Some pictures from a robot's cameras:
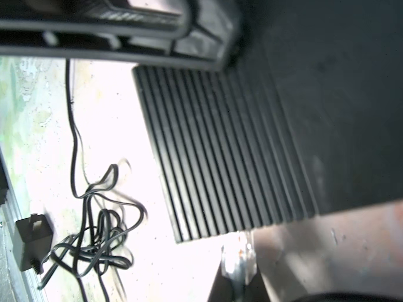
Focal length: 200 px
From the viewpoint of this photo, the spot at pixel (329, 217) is 7 cm away.
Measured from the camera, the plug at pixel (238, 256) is 8 cm away.
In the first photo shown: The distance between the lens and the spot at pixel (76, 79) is 21 cm.
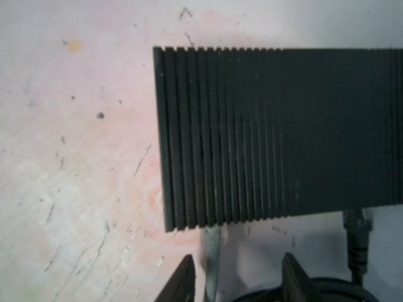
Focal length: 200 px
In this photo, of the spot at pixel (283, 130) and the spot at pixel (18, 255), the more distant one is the spot at pixel (18, 255).
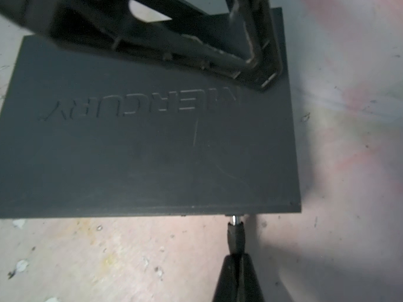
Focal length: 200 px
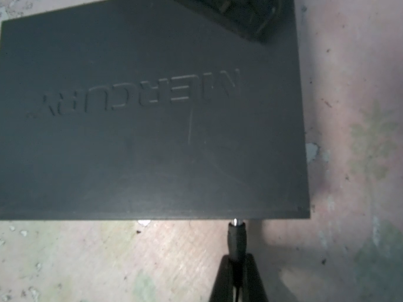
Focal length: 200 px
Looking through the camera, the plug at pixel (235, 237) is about 9 cm away.
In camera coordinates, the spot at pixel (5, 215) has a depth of 12 cm.
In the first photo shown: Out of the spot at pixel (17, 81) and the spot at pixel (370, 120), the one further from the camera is the spot at pixel (17, 81).
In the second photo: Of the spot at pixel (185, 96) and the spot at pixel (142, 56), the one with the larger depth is the spot at pixel (142, 56).
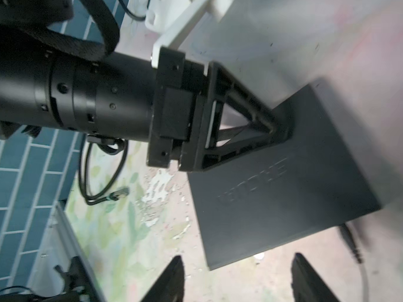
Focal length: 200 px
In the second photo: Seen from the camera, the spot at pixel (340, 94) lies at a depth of 8 cm.
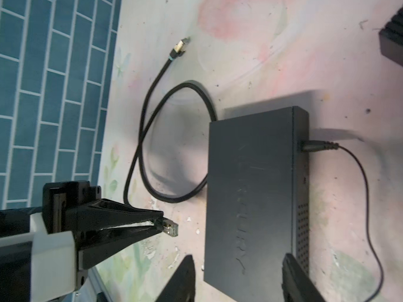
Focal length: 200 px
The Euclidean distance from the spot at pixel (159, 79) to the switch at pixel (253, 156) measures 27 cm.
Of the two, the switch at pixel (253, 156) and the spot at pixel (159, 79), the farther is the spot at pixel (159, 79).
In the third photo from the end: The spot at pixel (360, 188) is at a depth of 8 cm.
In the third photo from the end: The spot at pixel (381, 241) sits 8 cm from the camera.
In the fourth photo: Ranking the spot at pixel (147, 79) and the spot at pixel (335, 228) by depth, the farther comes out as the spot at pixel (147, 79).
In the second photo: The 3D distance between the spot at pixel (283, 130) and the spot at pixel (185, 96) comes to 4 cm.
